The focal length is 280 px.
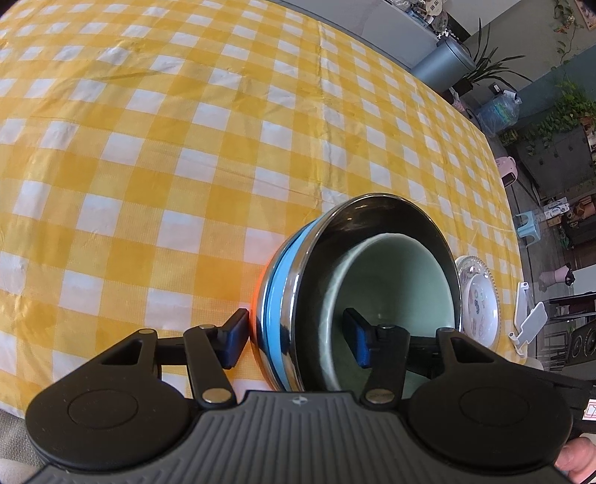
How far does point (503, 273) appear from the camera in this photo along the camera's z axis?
1.335 ft

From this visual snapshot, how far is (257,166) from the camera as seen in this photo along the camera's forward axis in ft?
0.745

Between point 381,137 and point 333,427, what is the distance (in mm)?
340

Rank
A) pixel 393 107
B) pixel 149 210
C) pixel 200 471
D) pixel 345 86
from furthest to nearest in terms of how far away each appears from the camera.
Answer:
pixel 393 107 > pixel 345 86 > pixel 149 210 > pixel 200 471

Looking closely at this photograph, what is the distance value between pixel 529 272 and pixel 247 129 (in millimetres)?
2292

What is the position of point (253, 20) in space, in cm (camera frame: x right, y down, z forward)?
(-6.5, -32.2, 29.0)

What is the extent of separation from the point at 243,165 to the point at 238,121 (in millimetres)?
49

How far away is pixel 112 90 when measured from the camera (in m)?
0.179

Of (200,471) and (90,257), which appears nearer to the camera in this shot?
(200,471)

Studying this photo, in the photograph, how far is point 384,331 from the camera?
4.05 inches

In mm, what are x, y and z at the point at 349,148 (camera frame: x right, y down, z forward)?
(55, -109, 288)

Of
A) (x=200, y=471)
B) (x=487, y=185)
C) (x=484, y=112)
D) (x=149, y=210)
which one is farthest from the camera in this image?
(x=484, y=112)

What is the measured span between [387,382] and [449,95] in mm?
2028

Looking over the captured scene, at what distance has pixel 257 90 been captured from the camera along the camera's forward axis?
252mm

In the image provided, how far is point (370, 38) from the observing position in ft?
4.267

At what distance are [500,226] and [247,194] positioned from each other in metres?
0.510

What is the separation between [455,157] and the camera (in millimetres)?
422

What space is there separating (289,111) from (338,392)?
27.0 cm

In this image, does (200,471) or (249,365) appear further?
(249,365)

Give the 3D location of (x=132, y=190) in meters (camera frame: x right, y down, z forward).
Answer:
(-0.121, -0.042, 0.173)

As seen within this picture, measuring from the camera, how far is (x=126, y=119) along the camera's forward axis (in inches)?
7.12

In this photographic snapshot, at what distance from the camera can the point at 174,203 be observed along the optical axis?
0.186 m

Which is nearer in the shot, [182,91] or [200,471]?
[200,471]
